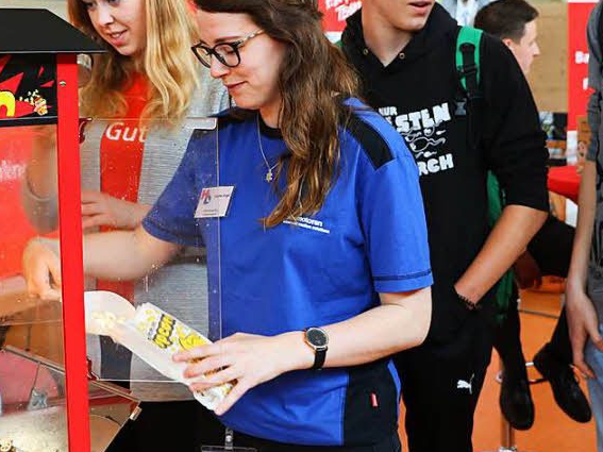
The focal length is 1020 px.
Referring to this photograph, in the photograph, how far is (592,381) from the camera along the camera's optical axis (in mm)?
2141

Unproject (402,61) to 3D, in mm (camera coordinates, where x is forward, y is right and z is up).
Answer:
(2262, 223, 365)

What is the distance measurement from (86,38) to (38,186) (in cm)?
19

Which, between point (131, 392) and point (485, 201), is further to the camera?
point (485, 201)

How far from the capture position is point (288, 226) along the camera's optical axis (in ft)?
4.96

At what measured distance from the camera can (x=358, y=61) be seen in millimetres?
2333

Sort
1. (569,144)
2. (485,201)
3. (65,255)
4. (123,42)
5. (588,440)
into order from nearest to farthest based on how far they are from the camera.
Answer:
(65,255) → (123,42) → (485,201) → (588,440) → (569,144)

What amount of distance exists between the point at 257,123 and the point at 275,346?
381 millimetres

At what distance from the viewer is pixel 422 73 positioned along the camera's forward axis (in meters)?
2.24

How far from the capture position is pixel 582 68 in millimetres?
6167

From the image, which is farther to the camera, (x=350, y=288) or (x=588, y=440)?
(x=588, y=440)

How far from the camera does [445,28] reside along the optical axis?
2.27 m

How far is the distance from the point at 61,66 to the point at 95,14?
0.78m

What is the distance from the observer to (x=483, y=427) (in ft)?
13.8

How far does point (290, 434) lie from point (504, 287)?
1304 millimetres

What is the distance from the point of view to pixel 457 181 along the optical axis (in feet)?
7.35

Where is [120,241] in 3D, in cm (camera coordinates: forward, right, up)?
(146, -26, -2)

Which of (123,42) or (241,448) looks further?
(123,42)

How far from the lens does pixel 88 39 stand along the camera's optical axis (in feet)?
3.94

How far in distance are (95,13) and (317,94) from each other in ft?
2.07

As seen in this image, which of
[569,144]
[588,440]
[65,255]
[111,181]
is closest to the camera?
[65,255]

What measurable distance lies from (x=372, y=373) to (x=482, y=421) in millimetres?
2838

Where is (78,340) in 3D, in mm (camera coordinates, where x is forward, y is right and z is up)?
(1251, -274, -141)
